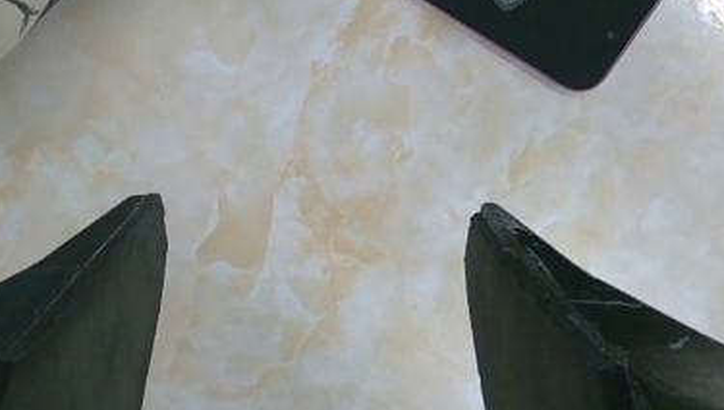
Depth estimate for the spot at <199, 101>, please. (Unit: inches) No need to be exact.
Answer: 14
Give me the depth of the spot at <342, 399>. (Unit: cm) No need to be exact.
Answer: 36
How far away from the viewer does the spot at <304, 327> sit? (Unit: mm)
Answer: 361
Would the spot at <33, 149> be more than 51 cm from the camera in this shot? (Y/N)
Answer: N
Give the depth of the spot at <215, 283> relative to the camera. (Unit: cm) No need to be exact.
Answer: 37
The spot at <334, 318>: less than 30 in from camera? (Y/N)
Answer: Y
